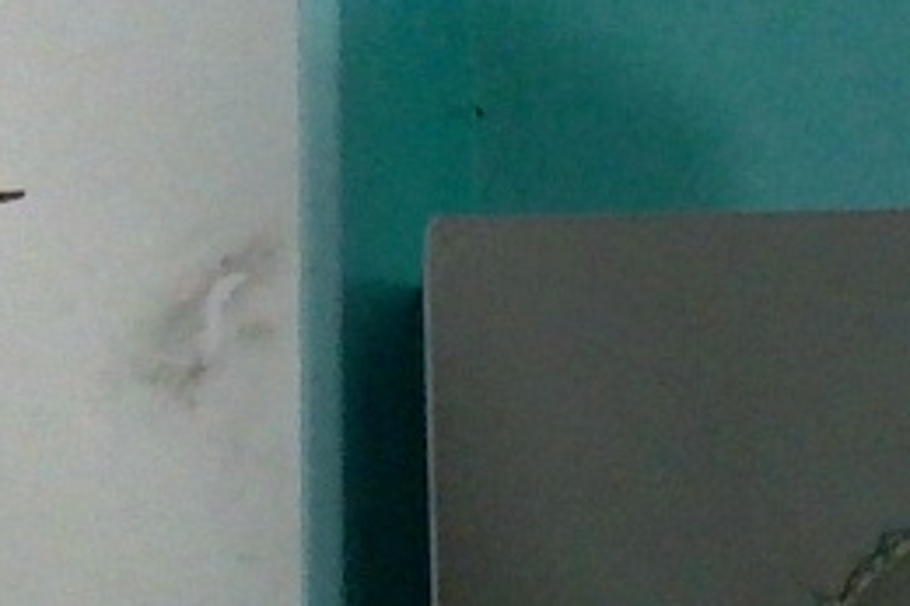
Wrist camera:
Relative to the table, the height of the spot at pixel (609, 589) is 13.7 cm.
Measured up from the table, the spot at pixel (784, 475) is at 13.7 cm.
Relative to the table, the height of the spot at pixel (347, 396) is 10.5 cm.
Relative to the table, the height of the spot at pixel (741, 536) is 13.7 cm.
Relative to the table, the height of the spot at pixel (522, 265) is 13.7 cm.
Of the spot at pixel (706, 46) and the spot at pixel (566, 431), the spot at pixel (706, 46) is lower.
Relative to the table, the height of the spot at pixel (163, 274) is 0.0 cm.
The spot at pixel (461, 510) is 13.8 cm above the table.
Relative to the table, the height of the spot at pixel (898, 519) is 13.6 cm.
